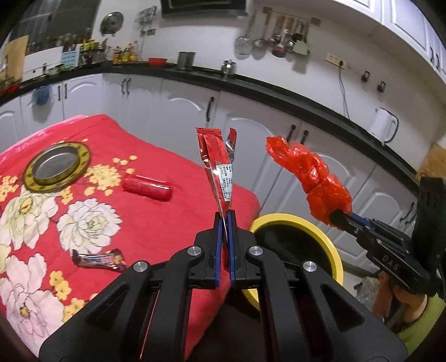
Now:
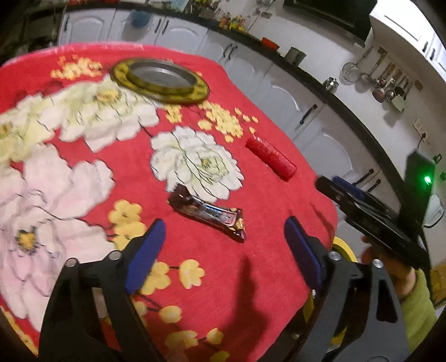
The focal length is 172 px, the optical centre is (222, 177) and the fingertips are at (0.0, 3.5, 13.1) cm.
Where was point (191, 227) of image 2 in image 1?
[89, 273]
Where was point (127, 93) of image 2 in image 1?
[35, 197]
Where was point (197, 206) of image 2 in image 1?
[85, 260]
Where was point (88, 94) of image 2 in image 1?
[16, 210]
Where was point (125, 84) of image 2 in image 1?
[32, 189]
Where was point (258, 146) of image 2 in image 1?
[130, 186]
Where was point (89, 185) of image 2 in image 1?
[36, 270]
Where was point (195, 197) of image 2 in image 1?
[81, 255]
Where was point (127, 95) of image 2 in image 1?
[36, 198]
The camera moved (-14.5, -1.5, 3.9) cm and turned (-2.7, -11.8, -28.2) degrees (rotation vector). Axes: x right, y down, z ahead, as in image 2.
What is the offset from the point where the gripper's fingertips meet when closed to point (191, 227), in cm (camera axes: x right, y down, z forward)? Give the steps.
Match in image 1: (89, 273)
Lens distortion: too large to triangulate
Estimated depth ≈ 14.1 cm
Right of the camera ≈ -2.7 cm
Down from the camera ≈ 4.3 cm
Offset = (right, down, depth) - fingertips = (-2.7, 4.3, 14.1) - (0.0, 3.5, 13.1) = (-2.7, 0.8, 1.0) cm
Would closing now pinch that exact spot? maybe
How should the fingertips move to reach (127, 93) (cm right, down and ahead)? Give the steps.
Match in image 1: (35, 197)
Lens distortion: too large to triangulate
Estimated depth ≈ 19.0 cm
Right of the camera ≈ -13.2 cm
Down from the camera ≈ -11.5 cm
Offset = (right, down, depth) - fingertips = (-13.2, -11.5, 19.0) - (0.0, 3.5, 13.1) = (-13.2, -15.0, 5.9) cm
Would closing now pinch that exact spot? no
